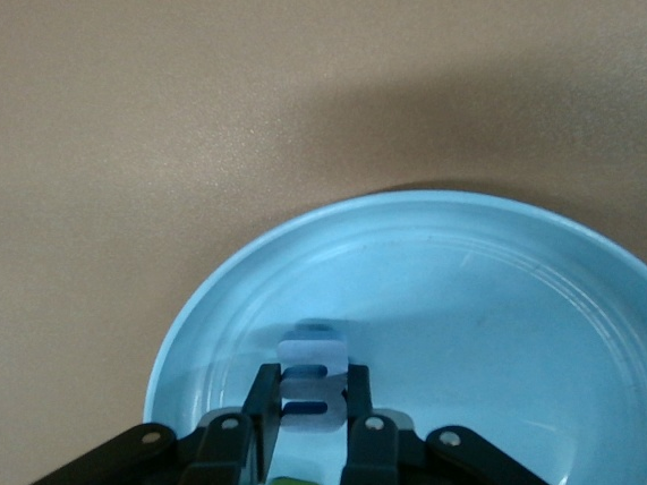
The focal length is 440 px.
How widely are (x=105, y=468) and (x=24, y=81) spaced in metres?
0.145

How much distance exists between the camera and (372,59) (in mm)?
147

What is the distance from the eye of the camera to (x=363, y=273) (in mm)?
157

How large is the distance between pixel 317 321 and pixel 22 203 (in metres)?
0.128

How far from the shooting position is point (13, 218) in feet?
0.596

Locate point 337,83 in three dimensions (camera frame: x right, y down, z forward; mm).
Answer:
(5, -55, 150)

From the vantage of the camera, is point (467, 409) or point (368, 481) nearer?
point (368, 481)

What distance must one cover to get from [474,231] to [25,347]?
0.633 feet

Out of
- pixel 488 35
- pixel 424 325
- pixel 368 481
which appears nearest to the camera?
pixel 368 481

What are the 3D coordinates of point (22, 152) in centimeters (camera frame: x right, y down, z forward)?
(-11.8, -3.5, 17.5)

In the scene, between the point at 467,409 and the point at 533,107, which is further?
the point at 467,409

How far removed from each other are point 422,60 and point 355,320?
0.307ft

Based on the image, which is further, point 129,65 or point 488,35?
point 129,65

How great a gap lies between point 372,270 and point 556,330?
6.8cm

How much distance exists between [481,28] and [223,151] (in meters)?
0.097

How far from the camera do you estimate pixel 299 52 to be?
15.0 centimetres

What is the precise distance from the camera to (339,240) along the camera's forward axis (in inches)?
5.91

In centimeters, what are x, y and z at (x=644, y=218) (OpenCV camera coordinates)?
(10.8, -0.8, 14.3)

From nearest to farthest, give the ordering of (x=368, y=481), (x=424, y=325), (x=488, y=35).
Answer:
(x=368, y=481), (x=488, y=35), (x=424, y=325)

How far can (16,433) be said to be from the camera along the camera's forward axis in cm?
20.6

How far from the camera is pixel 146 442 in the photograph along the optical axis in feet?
0.359

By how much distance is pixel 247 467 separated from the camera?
0.341 feet

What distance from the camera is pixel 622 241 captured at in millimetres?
146
